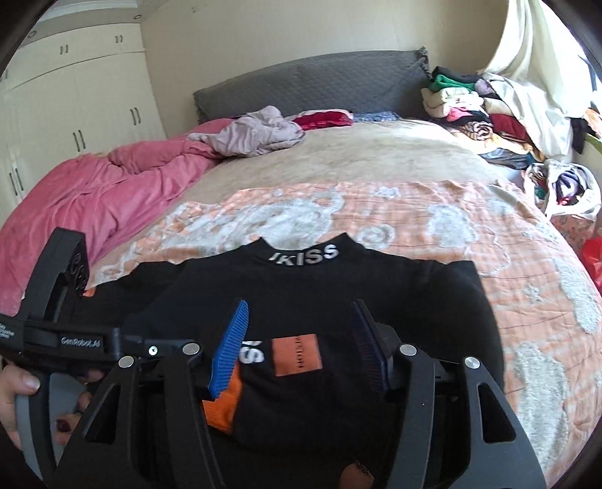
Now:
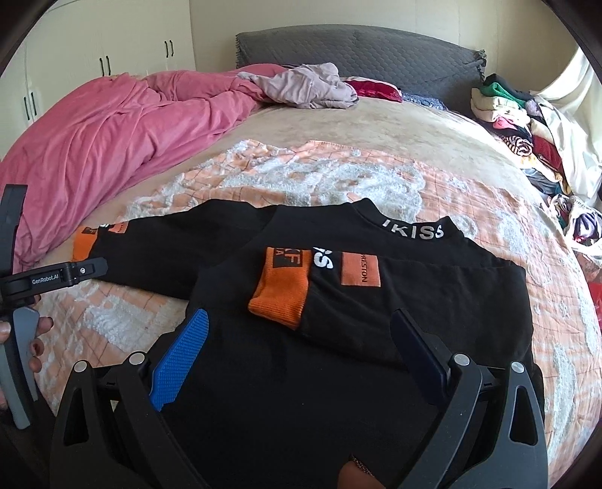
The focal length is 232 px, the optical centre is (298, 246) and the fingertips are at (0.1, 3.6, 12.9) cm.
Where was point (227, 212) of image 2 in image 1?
[149, 272]
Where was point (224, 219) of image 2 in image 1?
[147, 278]
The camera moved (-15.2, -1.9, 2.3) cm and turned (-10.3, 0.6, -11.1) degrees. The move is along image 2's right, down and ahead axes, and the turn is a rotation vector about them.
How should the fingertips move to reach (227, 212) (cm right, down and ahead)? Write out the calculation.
Match in image 1: (149, 272)
Lens distortion: too large to triangulate
Estimated depth ≈ 29.7 cm
Right of the camera ≈ -9.5 cm
Down from the camera ≈ -4.6 cm
From the fingertips = (right, down, depth) − fingertips = (-9.5, -4.6, 29.7) − (0.1, 3.6, 12.9) = (-9.6, -8.2, 16.8) cm
Between the fingers? no
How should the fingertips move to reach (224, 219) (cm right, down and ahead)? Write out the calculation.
Match in image 1: (147, 278)
Lens distortion: too large to triangulate
Estimated depth ≈ 29.0 cm
Right of the camera ≈ -9.8 cm
Down from the camera ≈ -3.6 cm
From the fingertips = (right, down, depth) − fingertips = (-9.8, -3.6, 29.0) − (0.1, 3.6, 12.9) = (-9.9, -7.2, 16.1) cm
Between the fingers? no
